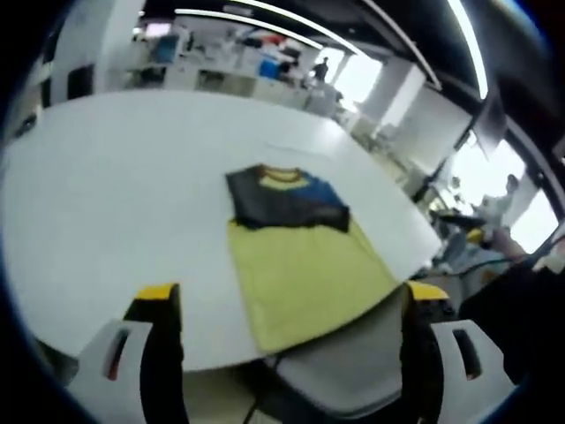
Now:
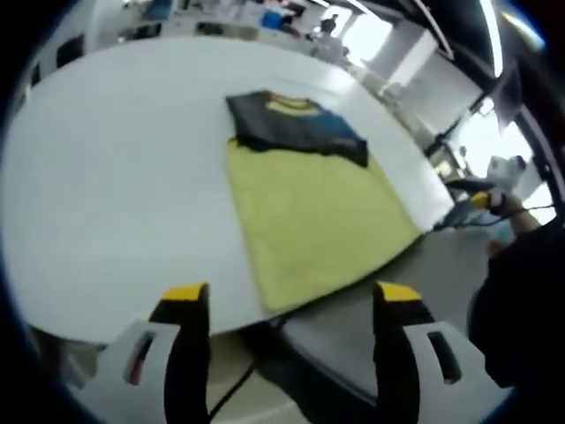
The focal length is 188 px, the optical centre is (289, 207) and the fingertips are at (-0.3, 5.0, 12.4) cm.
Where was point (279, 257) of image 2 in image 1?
[272, 313]
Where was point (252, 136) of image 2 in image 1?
[249, 218]
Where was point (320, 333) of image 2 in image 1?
[311, 371]
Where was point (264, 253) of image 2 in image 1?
[259, 309]
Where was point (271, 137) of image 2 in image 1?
[264, 217]
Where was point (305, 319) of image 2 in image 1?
[296, 360]
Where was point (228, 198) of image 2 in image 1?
[230, 272]
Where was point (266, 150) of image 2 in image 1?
[260, 228]
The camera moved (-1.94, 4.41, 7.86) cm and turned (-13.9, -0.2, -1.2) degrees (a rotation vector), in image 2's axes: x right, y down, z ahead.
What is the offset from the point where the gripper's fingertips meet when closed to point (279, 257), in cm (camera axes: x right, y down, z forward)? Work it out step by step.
In image 1: (272, 313)
Lens distortion: too large to triangulate
Depth by eye ~ 21.3 cm
Right of the camera ~ -1.2 cm
Down from the camera ~ 5.9 cm
From the fingertips = (right, down, depth) - fingertips = (-1.2, 5.9, 21.3) - (-0.3, 5.0, 12.4) = (-0.9, 0.9, 8.9) cm
Between the fingers? no
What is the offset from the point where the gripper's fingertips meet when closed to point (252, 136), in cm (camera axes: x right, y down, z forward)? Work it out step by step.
In image 1: (249, 218)
Lens distortion: too large to triangulate
Depth by eye ~ 28.1 cm
Right of the camera ~ -5.8 cm
Down from the camera ~ -11.2 cm
From the fingertips = (right, down, depth) - fingertips = (-5.8, -11.2, 28.1) - (-0.3, 5.0, 12.4) = (-5.5, -16.2, 15.7) cm
Between the fingers? no
